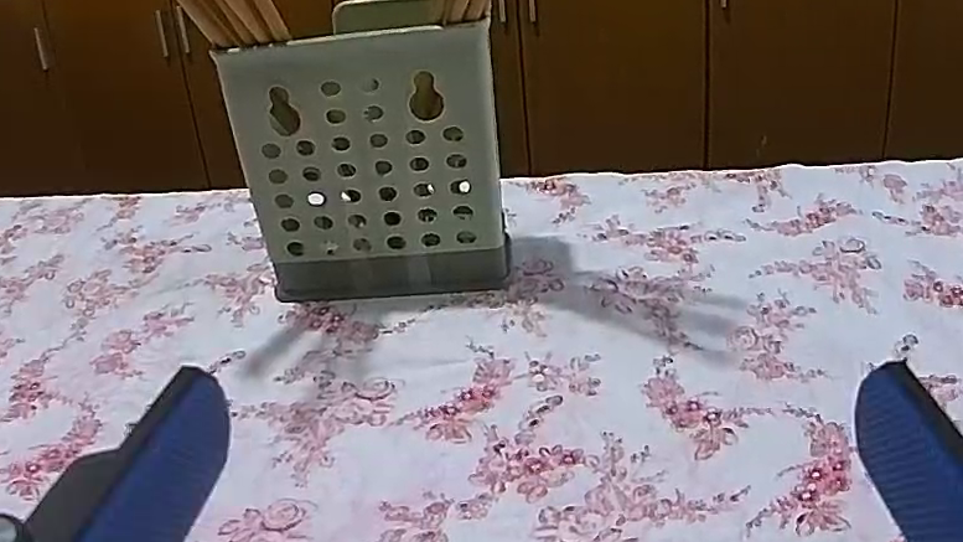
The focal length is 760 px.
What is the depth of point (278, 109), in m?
0.34
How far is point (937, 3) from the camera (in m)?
1.43
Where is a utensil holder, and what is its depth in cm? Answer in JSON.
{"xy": [366, 142], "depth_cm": 35.2}
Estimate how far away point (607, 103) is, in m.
1.56
